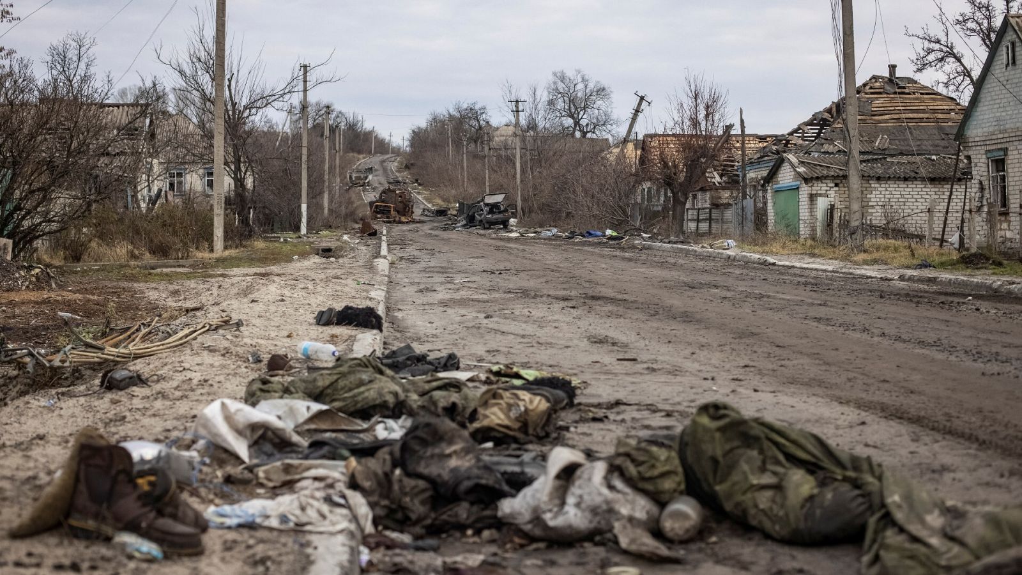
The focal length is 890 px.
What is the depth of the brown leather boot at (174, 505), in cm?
363.5
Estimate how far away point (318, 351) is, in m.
7.816
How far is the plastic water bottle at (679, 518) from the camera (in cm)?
391.2
